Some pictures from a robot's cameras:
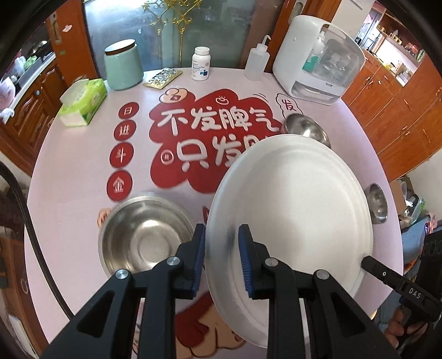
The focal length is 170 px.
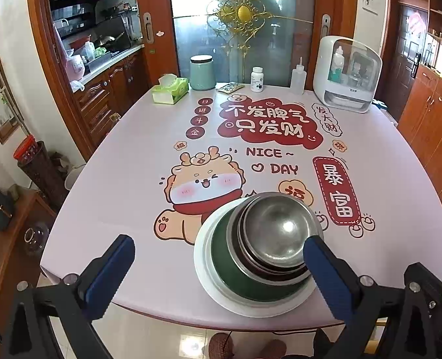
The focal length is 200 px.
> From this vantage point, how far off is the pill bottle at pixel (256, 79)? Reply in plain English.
I'd estimate 72.4 cm.
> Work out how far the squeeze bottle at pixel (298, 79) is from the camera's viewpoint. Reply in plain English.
Its depth is about 71.5 cm.
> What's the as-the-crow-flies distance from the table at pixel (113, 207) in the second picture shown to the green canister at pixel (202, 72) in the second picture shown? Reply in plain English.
Roughly 61.4 cm in a straight line.
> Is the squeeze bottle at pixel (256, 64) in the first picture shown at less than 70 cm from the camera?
yes
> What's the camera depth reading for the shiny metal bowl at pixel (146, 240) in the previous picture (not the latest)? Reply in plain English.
It's roughly 24.8 cm from the lens.
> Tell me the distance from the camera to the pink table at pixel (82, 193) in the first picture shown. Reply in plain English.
I'd estimate 25.5 cm.
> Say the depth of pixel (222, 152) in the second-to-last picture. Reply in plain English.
About 33.5 cm from the camera.
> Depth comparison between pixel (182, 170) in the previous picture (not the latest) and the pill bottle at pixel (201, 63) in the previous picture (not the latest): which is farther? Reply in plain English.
The pill bottle at pixel (201, 63) in the previous picture (not the latest), by depth.
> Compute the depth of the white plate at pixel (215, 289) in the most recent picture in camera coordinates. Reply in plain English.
The camera is 27.7 cm from the white plate at pixel (215, 289) in the most recent picture.
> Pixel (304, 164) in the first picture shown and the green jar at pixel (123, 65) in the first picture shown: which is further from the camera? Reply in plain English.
The green jar at pixel (123, 65) in the first picture shown, I'd say.
